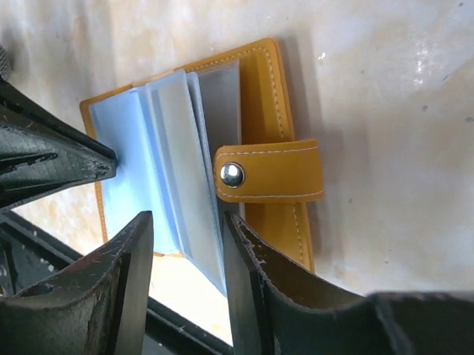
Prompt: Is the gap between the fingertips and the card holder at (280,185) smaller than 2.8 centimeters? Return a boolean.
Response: False

